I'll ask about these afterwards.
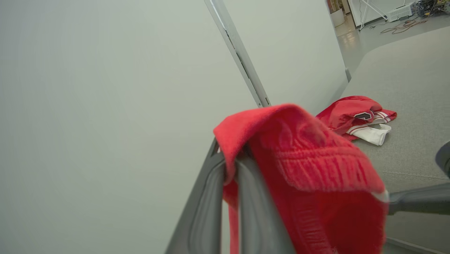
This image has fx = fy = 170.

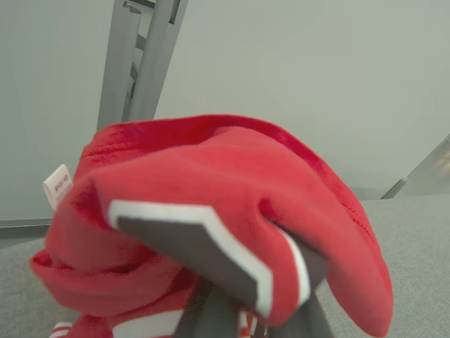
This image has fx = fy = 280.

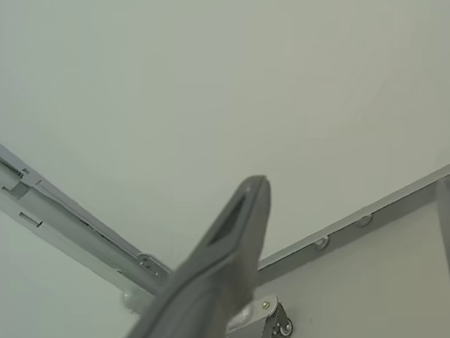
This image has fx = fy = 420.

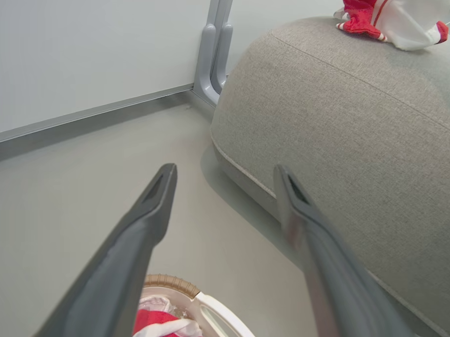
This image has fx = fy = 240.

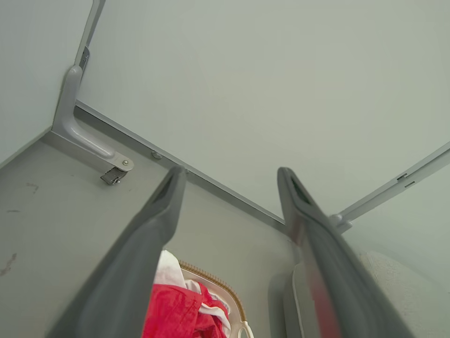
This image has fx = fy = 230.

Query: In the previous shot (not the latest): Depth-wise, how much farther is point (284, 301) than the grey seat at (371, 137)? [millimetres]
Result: 129 mm
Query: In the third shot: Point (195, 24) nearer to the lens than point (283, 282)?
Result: yes
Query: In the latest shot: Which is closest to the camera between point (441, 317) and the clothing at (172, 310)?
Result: the clothing at (172, 310)
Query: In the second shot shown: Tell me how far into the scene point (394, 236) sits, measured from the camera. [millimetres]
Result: 391 mm
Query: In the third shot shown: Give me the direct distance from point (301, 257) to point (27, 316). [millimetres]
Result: 514 mm
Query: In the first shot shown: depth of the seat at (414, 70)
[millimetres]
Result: 629 mm
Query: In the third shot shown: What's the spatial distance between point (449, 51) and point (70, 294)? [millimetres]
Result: 719 mm
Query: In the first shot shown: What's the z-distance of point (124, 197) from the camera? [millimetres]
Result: 439 mm
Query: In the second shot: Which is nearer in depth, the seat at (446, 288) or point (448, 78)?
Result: the seat at (446, 288)
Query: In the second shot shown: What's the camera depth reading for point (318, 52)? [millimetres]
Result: 483 mm
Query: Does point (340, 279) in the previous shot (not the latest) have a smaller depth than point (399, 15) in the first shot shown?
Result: yes
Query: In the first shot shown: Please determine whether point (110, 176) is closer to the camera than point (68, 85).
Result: no
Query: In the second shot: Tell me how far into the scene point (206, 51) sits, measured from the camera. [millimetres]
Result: 419 mm
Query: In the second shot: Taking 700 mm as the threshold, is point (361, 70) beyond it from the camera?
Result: no
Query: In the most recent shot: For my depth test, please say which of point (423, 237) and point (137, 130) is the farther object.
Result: point (423, 237)
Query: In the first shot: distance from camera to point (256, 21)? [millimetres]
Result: 721 mm
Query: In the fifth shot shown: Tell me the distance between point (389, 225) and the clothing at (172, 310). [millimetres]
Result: 892 mm
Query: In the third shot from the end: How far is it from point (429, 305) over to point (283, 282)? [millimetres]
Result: 378 mm
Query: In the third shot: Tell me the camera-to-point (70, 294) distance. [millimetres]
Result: 771 mm
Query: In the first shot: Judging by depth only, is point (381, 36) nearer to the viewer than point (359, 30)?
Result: yes
